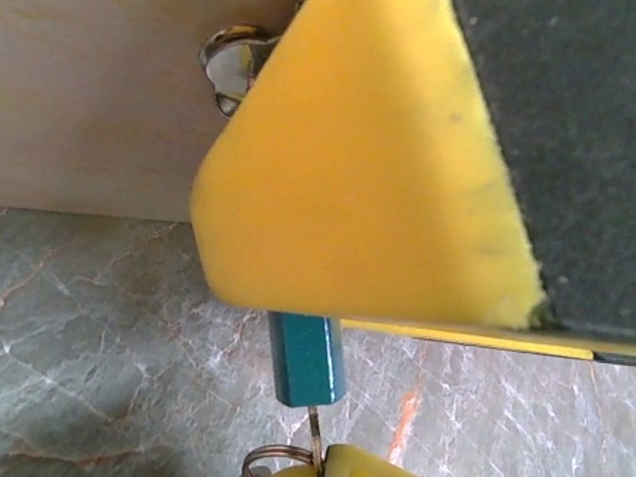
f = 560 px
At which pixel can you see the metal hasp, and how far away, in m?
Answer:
(239, 56), 0.08 m
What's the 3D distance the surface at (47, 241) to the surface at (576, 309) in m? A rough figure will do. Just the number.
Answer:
0.10
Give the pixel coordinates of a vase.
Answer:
not in frame
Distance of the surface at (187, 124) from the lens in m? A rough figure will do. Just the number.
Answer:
0.10
